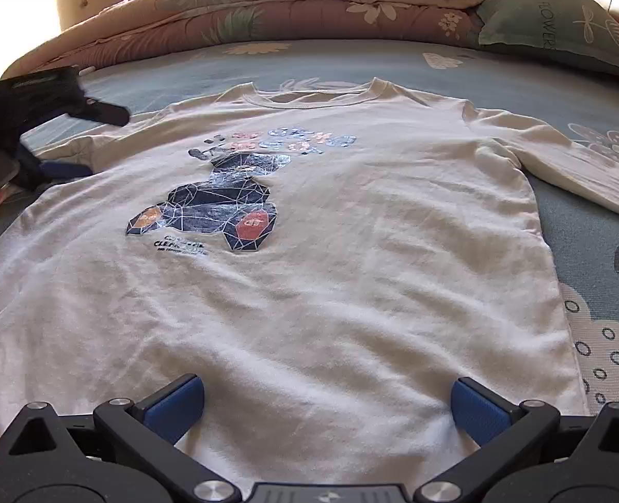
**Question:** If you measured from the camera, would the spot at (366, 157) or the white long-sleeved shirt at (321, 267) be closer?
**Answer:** The white long-sleeved shirt at (321, 267).

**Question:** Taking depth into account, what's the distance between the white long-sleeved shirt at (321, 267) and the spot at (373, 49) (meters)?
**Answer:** 0.646 m.

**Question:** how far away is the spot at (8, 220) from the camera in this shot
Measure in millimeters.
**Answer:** 290 mm.

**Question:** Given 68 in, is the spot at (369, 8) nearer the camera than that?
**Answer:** Yes.

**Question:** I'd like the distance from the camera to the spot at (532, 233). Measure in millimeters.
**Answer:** 208 mm.

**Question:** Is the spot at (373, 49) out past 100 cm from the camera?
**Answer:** No.

